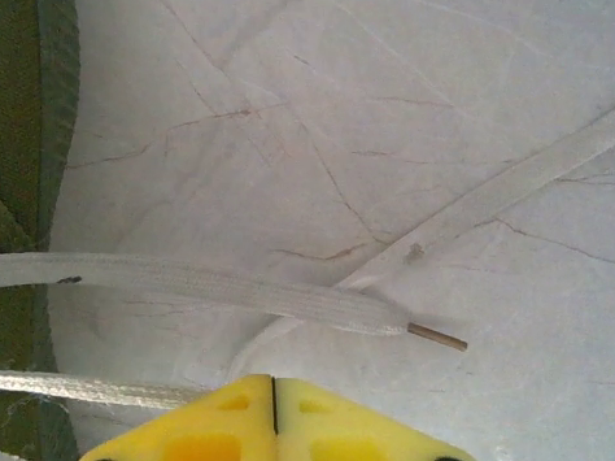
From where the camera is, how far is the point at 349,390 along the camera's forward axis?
0.16m

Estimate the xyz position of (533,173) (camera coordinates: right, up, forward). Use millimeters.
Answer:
(66, 17, 154)

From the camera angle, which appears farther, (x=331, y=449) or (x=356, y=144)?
(x=356, y=144)

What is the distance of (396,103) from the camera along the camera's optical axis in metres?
0.15

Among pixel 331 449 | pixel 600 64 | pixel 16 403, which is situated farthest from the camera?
pixel 600 64

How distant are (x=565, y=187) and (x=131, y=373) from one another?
14.9 cm

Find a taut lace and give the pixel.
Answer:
[16, 381]

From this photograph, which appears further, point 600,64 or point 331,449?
point 600,64

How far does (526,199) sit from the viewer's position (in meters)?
0.15

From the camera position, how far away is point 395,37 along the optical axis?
0.503ft

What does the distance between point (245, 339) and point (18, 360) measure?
2.76 inches

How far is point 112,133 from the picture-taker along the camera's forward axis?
0.536 feet

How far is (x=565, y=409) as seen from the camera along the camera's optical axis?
15.9 centimetres

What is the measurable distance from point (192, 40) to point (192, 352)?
0.10 metres

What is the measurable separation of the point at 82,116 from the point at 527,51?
14.0cm

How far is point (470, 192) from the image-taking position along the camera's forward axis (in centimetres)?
15.6

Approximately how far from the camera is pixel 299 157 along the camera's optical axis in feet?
0.52

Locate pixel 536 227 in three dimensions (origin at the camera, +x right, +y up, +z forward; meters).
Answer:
(0.067, 0.001, 0.155)
